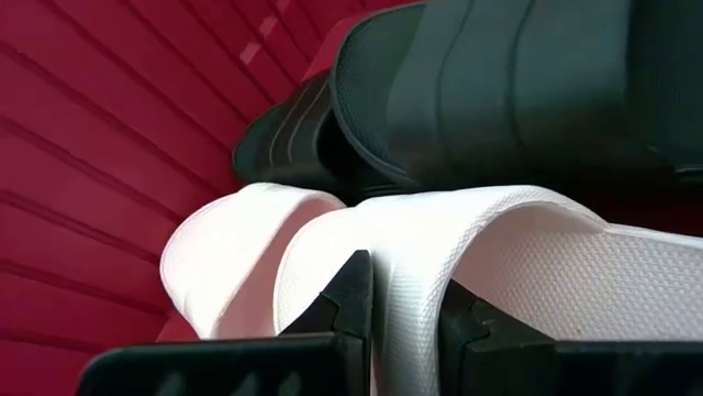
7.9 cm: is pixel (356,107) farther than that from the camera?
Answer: Yes.
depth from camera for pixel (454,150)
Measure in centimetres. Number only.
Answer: 11.8
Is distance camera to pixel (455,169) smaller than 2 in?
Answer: No.
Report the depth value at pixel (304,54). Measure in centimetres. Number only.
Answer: 34.1
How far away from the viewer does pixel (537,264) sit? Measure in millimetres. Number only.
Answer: 115
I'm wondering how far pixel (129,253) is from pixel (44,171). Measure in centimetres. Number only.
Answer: 6.9
